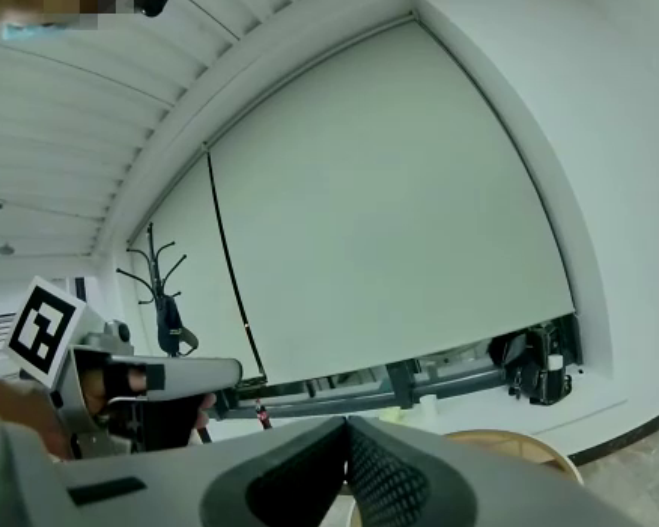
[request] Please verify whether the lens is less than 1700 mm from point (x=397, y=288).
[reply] yes
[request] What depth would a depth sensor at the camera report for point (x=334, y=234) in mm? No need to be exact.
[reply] 1196
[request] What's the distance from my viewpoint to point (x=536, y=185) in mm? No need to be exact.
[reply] 784
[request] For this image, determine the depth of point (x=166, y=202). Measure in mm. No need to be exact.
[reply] 2073
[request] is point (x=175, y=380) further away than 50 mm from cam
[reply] yes
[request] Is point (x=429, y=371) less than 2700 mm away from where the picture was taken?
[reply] yes
